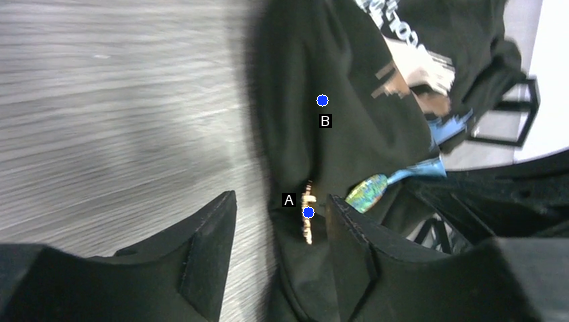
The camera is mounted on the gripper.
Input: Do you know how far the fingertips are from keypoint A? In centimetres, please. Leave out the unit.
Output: 4.7
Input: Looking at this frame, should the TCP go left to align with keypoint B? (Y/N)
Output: N
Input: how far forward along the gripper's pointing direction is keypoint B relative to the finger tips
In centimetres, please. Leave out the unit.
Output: 4.9
